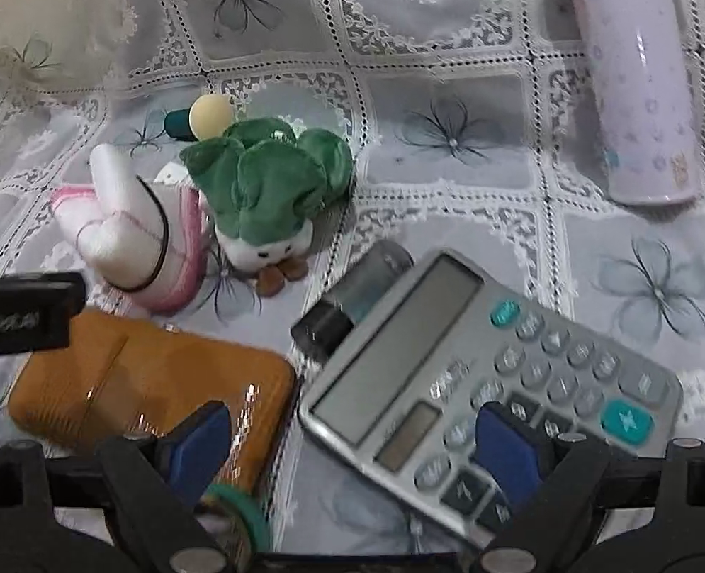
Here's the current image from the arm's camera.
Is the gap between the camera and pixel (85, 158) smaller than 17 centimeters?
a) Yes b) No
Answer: b)
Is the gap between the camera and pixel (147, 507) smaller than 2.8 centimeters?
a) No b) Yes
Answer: a)
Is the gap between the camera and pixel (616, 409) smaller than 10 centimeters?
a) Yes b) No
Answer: b)
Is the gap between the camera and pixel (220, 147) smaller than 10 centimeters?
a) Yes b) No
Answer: b)
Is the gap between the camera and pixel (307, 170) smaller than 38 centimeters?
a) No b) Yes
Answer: b)
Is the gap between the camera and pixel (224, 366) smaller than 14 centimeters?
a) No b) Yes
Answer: a)
